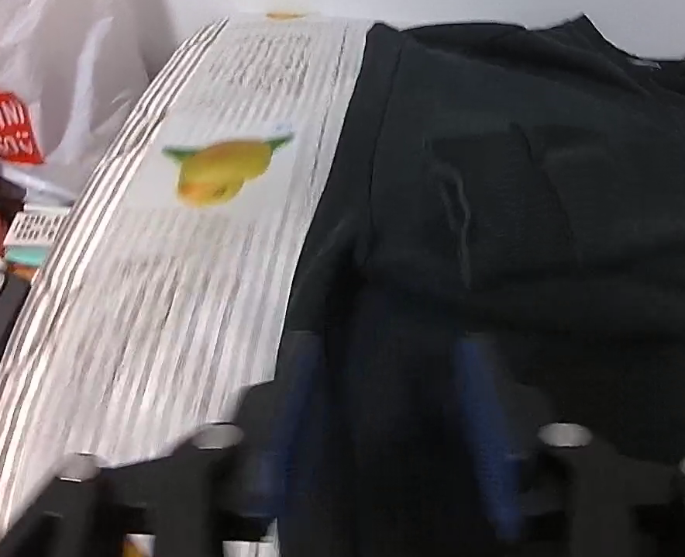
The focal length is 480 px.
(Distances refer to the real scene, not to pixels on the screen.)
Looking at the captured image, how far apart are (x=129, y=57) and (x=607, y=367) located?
0.465 metres

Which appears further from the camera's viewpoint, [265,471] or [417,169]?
[417,169]

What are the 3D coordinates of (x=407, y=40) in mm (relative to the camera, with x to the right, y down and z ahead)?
(46, -173, 319)

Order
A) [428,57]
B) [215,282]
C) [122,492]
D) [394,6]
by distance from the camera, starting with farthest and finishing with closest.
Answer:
1. [394,6]
2. [428,57]
3. [215,282]
4. [122,492]

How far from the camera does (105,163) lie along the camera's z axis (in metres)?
0.272

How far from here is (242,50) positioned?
349mm

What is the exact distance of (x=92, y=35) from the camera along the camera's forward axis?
1.161 feet

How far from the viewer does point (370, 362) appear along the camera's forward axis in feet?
0.641

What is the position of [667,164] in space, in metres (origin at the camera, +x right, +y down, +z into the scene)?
(0.230, -0.075, 0.278)

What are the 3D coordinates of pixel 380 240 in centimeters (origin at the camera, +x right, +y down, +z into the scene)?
(1.6, -1.7, 21.1)

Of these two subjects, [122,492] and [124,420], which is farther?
[124,420]

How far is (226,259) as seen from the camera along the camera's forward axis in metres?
0.229

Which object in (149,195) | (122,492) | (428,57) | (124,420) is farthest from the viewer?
(428,57)

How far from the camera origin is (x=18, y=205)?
440 millimetres

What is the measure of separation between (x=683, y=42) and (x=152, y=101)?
492mm

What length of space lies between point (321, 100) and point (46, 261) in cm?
20.4

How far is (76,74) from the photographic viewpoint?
362 millimetres

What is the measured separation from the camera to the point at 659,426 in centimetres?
17.1

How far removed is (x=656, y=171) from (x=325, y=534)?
11.58 inches

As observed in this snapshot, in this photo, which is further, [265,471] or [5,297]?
[5,297]

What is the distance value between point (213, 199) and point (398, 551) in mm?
192

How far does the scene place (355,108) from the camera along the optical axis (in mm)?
284

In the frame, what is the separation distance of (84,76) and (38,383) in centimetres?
30.8
